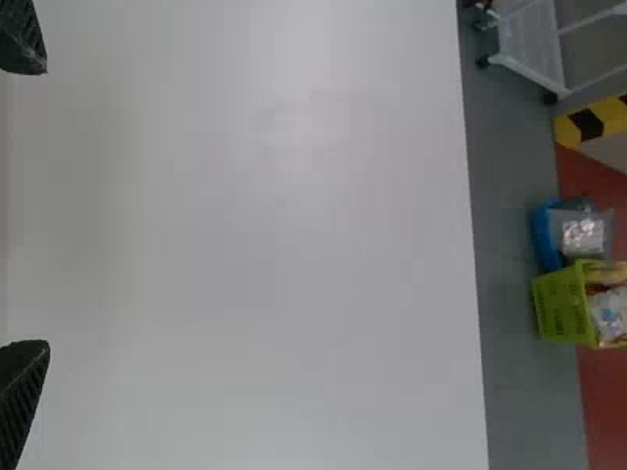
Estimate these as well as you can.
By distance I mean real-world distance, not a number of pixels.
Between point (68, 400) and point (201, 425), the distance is 7.6 centimeters.
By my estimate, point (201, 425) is 34.2 centimeters from the camera.
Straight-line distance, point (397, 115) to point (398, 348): 18.7 centimeters.
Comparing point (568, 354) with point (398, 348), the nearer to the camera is point (398, 348).
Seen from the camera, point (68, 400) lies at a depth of 29.9 centimeters.
